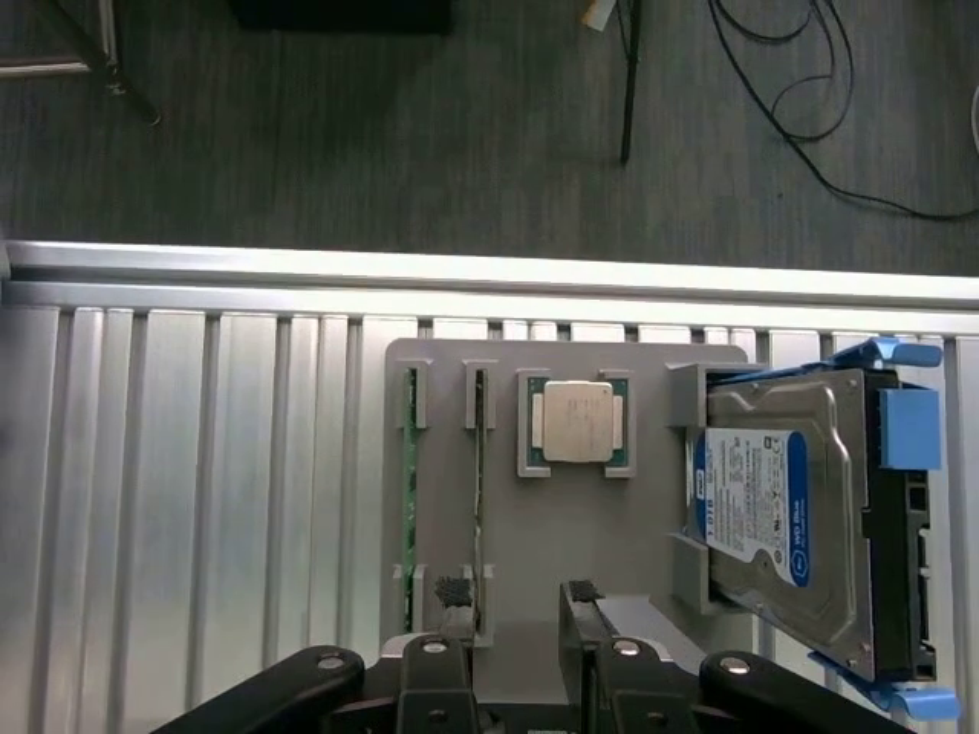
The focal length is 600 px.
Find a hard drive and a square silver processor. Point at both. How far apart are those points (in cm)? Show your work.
Hard drive: at (811, 528), depth ~ 22.0 cm
Square silver processor: at (575, 427), depth ~ 32.4 cm
Offset across the image ~ 7.7 cm
Depth offset = 32.4 - 22.0 = 10.4 cm
Total distance = sqrt(offset across the image**2 + depth offset**2) = sqrt(7.7**2 + 10.4**2) = 12.9 cm
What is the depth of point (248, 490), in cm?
33.1
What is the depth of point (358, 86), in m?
1.223
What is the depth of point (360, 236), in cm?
119.1
